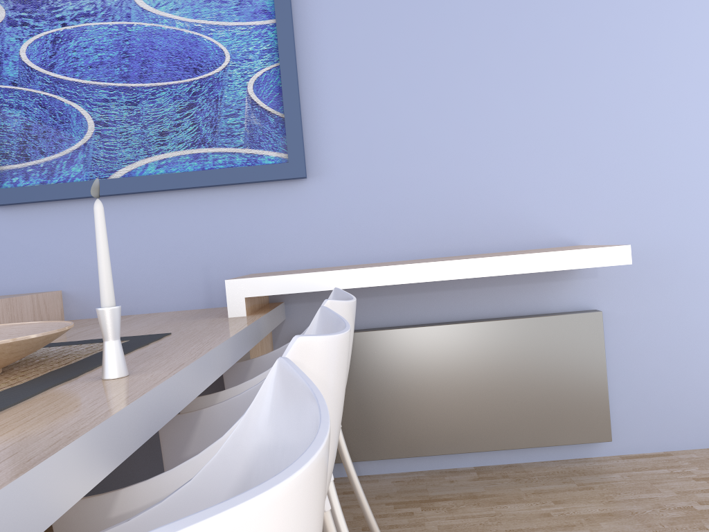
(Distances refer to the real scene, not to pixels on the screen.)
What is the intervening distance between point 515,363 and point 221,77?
5.14 feet

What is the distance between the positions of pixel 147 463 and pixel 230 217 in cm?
104

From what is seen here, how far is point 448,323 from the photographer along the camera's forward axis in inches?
92.6

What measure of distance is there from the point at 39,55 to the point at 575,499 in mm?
2534

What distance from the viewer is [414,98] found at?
240cm

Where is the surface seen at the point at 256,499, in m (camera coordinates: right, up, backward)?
(-0.05, -0.12, -0.32)

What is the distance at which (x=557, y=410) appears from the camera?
7.69 feet

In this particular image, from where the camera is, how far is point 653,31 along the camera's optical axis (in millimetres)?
2373

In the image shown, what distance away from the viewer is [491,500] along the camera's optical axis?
2.11 metres

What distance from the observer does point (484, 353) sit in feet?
7.69

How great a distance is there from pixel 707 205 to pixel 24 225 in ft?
8.83

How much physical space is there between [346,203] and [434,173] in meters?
0.36

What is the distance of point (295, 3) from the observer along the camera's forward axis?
94.4 inches

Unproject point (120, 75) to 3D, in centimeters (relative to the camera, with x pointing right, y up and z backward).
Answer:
(-90, 73, -235)

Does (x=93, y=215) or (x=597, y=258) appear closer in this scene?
(x=597, y=258)

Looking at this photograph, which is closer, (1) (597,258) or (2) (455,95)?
(1) (597,258)

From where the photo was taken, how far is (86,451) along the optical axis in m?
0.71

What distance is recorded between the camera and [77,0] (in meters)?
2.35

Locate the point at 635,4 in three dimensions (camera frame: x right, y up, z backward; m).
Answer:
(1.08, 1.01, -2.37)

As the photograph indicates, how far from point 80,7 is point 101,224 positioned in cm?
169

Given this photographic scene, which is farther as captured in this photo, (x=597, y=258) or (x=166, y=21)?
(x=166, y=21)
